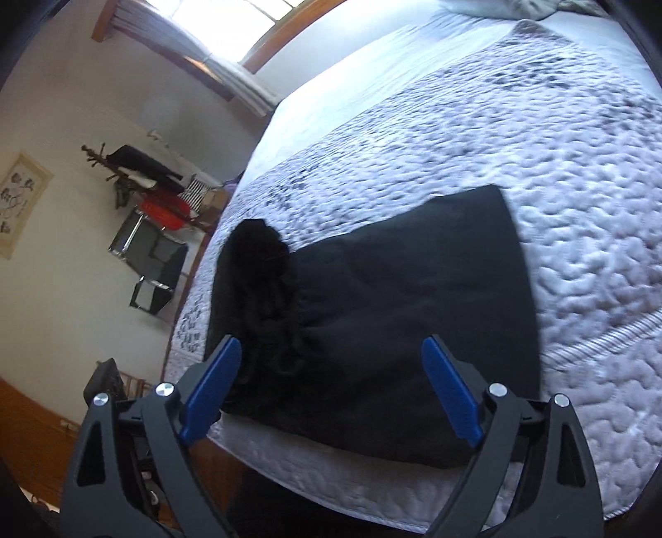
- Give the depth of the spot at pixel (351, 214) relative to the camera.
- Roughly 40.7 centimeters.
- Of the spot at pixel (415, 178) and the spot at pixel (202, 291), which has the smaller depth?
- The spot at pixel (415, 178).
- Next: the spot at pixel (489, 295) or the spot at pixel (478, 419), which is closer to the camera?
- The spot at pixel (478, 419).
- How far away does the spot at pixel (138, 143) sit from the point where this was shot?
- Roughly 188.4 centimeters.
